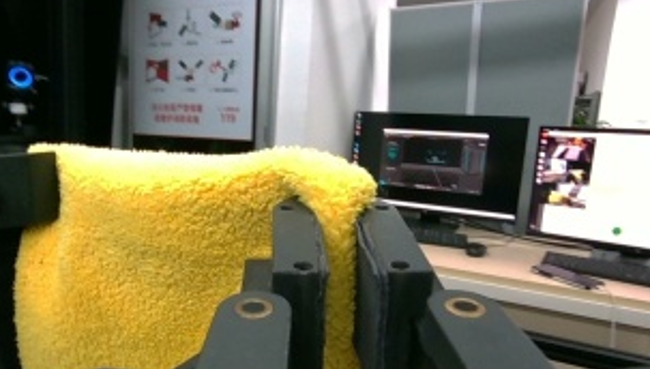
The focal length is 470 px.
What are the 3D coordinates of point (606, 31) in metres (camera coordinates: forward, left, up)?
(2.853, -1.618, 0.885)

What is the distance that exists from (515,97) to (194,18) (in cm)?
119.1

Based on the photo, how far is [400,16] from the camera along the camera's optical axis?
196.2 centimetres

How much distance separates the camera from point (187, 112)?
159.8cm

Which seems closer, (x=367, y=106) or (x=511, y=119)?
(x=511, y=119)

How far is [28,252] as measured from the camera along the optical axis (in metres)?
0.156

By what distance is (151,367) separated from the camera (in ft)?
0.469

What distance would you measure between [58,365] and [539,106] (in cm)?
185.9

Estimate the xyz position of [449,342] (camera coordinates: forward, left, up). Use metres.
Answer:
(0.063, -0.017, -0.021)

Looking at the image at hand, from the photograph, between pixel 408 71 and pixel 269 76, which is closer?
pixel 269 76

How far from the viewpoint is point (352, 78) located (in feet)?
5.966

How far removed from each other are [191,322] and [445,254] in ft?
4.593

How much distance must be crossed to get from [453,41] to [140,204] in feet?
6.277

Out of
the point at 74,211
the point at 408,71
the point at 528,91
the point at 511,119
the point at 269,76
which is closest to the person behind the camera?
the point at 74,211

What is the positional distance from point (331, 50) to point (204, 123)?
0.495 metres

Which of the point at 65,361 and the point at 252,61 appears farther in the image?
the point at 252,61

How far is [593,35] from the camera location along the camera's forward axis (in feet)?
9.757

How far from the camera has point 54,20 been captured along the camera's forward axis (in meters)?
1.410

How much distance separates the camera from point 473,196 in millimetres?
1686

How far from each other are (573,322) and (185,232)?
1299mm

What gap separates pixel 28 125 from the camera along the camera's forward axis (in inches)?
55.89

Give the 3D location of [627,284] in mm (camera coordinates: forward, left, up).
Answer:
(1268, -789, -263)

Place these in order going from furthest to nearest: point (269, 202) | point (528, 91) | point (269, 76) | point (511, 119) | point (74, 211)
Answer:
point (528, 91)
point (511, 119)
point (269, 76)
point (74, 211)
point (269, 202)
